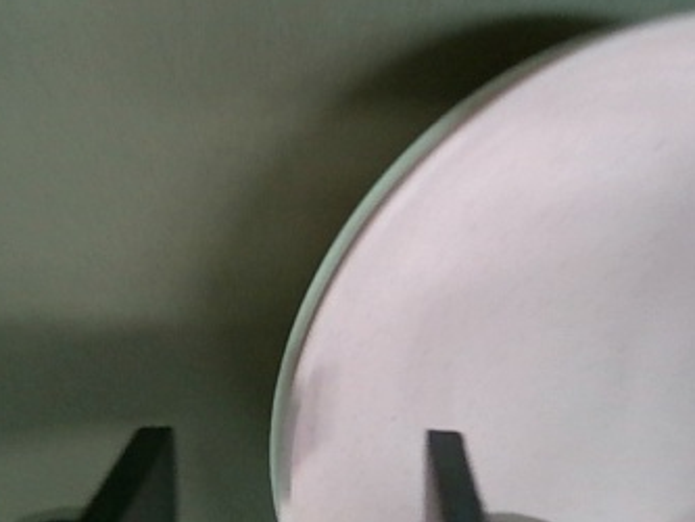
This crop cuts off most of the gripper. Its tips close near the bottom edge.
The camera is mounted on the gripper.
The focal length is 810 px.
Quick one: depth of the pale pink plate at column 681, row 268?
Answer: The depth is 20.6 cm.
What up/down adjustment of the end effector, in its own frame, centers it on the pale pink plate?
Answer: Looks like 4.1 cm up.
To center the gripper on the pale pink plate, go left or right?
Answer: Right for the pale pink plate.
